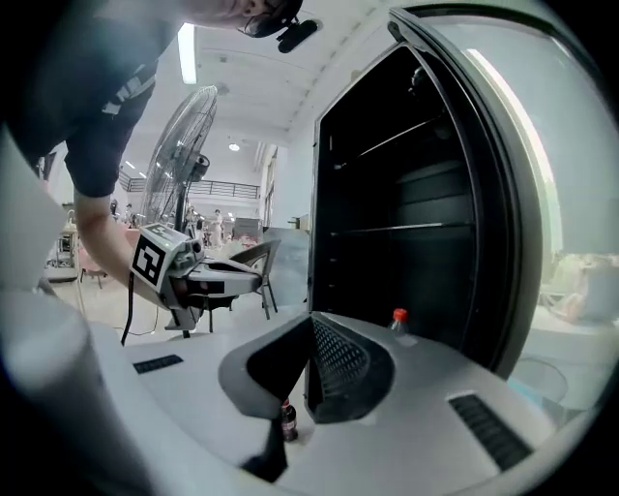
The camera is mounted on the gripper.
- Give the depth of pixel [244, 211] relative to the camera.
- 746 centimeters
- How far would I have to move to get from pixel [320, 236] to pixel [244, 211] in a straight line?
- 817 centimeters
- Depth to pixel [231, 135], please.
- 230 centimeters
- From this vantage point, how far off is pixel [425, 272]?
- 39 centimeters
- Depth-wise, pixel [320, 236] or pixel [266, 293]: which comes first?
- pixel [320, 236]
